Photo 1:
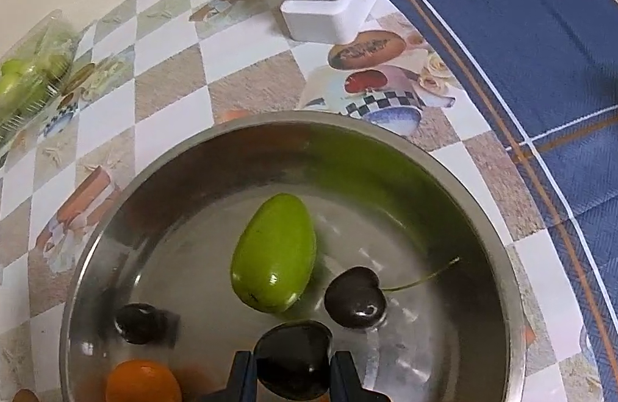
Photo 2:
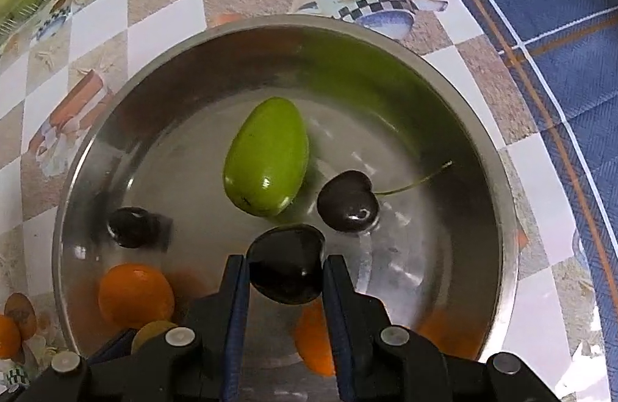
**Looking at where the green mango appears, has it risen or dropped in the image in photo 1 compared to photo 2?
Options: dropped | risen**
dropped

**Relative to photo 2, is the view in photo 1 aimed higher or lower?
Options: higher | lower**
higher

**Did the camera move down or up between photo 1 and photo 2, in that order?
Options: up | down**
down

